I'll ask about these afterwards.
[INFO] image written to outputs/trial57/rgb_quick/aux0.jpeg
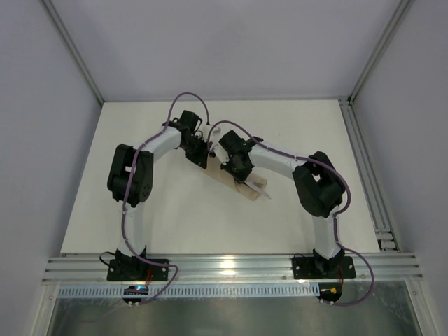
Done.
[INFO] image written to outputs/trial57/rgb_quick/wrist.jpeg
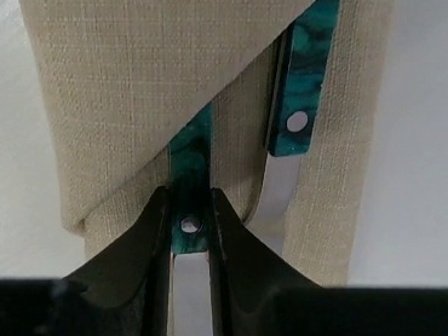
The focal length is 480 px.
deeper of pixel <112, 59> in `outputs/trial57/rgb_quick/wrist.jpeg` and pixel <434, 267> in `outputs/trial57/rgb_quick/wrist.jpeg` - pixel <434, 267> in `outputs/trial57/rgb_quick/wrist.jpeg`
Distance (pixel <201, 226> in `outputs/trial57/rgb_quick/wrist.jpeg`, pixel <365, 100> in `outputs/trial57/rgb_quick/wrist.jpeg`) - 2.5 inches
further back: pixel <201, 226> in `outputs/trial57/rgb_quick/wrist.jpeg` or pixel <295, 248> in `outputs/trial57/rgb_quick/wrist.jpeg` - pixel <295, 248> in `outputs/trial57/rgb_quick/wrist.jpeg`
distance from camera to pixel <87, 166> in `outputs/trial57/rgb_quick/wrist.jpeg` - 5.2 inches
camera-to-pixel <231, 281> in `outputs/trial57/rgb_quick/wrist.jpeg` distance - 3.1 inches
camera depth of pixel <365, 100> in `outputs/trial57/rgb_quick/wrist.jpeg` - 5.7 inches
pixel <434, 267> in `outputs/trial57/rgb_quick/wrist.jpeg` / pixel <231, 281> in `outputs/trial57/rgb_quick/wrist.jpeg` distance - 6.2 inches
